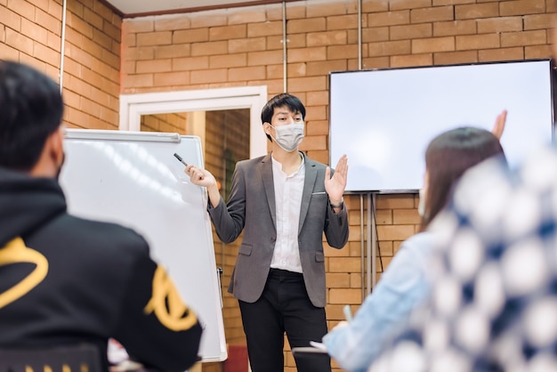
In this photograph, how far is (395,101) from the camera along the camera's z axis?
13.5 ft

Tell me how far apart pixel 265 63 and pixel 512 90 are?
1.59 meters

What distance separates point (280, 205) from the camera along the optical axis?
2979mm

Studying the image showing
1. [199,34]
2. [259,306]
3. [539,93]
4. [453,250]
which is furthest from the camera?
[199,34]

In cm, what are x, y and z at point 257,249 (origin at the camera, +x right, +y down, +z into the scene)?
(-9, 28, 288)

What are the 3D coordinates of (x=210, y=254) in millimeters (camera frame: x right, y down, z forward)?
(-284, 284, 2779)

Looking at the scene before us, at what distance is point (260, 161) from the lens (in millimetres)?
3115

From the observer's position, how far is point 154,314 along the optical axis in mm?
1156

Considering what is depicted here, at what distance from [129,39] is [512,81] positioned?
8.63 feet

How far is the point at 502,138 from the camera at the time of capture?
396 centimetres

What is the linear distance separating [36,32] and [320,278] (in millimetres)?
2247

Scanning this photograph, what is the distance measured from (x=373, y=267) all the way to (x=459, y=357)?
3.39 metres

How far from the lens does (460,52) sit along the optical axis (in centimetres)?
421

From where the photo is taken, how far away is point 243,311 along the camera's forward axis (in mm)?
2857

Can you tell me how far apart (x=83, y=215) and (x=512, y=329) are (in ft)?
7.10

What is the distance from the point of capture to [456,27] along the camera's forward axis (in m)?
4.23

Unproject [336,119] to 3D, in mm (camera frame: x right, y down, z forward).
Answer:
(366, -417, 4180)

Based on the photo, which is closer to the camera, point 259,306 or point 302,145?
point 259,306

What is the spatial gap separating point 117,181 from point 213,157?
1909 mm

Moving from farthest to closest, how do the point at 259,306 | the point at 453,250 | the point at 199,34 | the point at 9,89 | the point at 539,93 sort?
the point at 199,34
the point at 539,93
the point at 259,306
the point at 9,89
the point at 453,250

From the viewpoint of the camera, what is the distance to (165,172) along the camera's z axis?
9.36 ft

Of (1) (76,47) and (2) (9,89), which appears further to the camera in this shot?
(1) (76,47)
